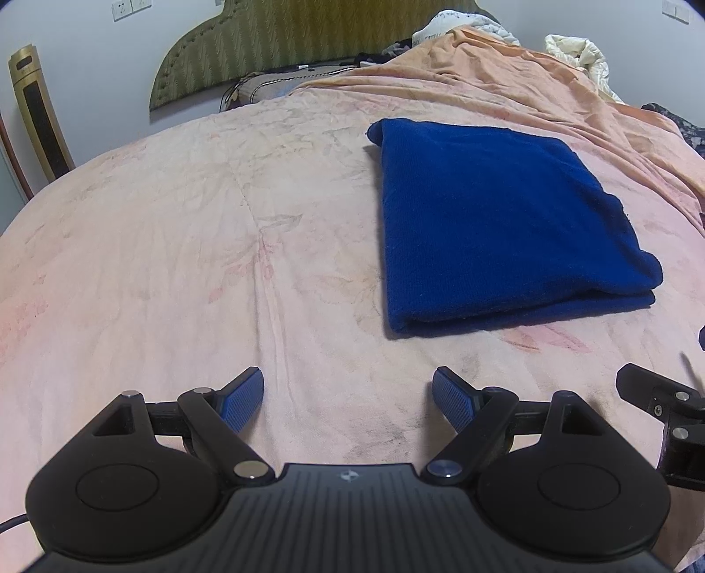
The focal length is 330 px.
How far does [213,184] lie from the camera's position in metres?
0.344

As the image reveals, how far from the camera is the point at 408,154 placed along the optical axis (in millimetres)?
262

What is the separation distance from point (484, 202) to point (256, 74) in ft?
4.570

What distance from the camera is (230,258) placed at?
0.247m

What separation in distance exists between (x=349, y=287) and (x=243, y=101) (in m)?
1.175

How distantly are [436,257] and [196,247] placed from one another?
19.7 centimetres

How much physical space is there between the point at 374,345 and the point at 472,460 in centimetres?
12.0

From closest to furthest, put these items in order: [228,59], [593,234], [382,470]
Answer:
1. [382,470]
2. [593,234]
3. [228,59]

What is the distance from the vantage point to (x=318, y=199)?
0.295m

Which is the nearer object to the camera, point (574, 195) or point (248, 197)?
point (574, 195)

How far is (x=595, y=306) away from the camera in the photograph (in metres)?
0.173

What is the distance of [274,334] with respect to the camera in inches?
7.55

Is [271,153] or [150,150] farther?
[150,150]

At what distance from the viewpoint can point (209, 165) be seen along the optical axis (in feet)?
1.269

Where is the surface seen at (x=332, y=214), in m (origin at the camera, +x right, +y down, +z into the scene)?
(-0.013, -0.066, 0.275)

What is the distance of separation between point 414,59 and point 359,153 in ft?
1.745

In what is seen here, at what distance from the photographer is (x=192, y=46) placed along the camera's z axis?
964 millimetres

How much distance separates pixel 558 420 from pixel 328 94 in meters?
0.676

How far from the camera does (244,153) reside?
397mm

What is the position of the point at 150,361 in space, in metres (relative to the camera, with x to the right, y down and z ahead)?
(-0.127, 0.044, 0.181)

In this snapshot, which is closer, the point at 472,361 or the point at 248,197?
the point at 472,361

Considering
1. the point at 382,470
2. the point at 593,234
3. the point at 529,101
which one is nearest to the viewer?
the point at 382,470

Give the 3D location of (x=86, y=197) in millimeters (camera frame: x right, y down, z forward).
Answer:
(-429, -156, 399)
